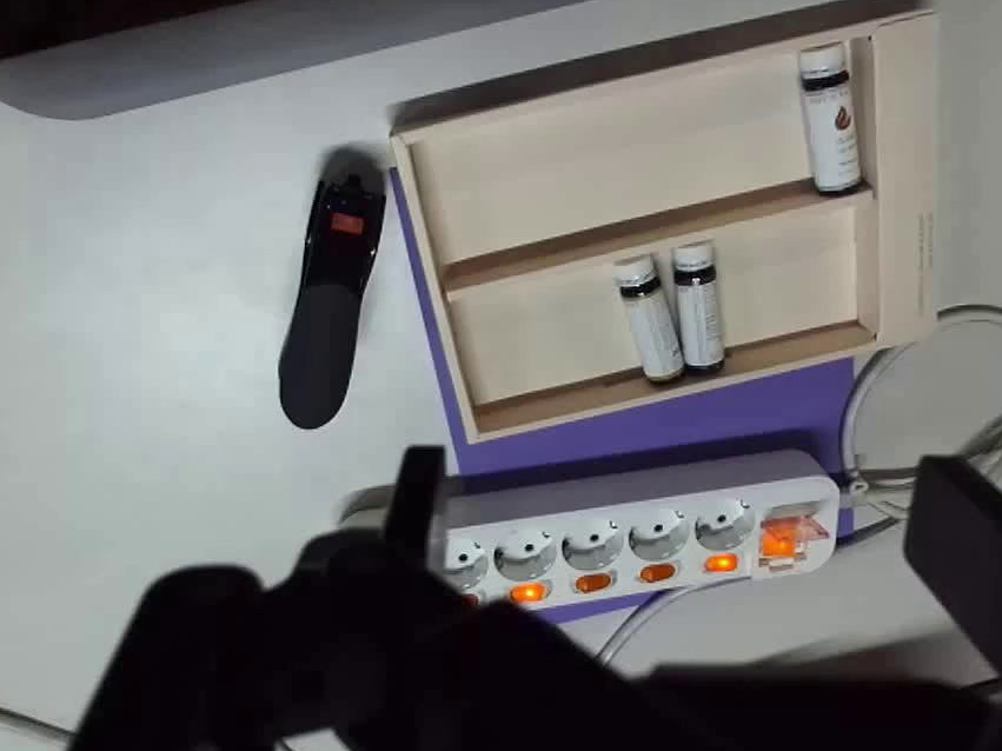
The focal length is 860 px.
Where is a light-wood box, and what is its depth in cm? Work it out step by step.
Position in the image: (636, 165)
Edge pixels: (430, 288), (933, 172)
Span in pixels = √((933 - 430)² + (288 - 172)²) = 516 px
Actual span ≈ 28.0 cm
Distance = focal length × actual span / span in pixels = 860 × 28.0 / 516 = 46.7 cm
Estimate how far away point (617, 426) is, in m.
0.542
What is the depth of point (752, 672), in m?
0.655
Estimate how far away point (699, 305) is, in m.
0.491
